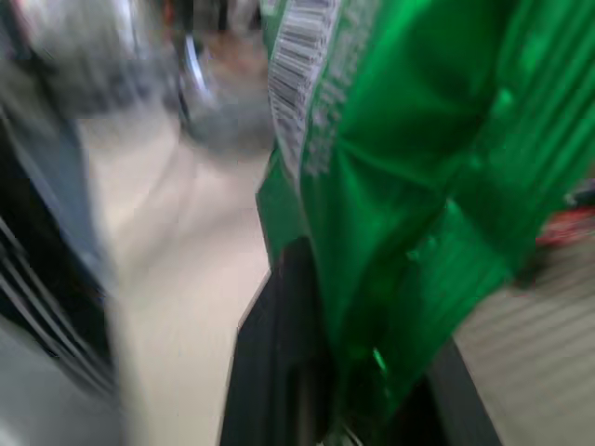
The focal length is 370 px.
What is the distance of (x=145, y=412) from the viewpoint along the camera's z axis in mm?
261

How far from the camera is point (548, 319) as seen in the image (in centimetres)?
30.4

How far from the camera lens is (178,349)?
295 mm

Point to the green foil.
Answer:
(418,186)

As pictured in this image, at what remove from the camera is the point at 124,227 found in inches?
15.72

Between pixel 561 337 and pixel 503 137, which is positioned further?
pixel 561 337

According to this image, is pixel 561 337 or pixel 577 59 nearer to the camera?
pixel 577 59

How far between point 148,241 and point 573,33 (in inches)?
15.26

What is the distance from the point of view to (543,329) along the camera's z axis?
0.977ft

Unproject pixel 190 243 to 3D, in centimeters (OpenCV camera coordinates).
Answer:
(-10.7, 2.3, 37.9)

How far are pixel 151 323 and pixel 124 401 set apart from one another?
0.064 m

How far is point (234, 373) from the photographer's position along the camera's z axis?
2.45 inches

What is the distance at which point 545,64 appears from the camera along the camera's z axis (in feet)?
0.160

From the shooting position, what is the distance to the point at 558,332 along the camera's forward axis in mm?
296

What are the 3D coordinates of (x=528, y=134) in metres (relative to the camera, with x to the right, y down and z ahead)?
(0.032, -0.012, 0.050)

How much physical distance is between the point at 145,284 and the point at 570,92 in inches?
13.85
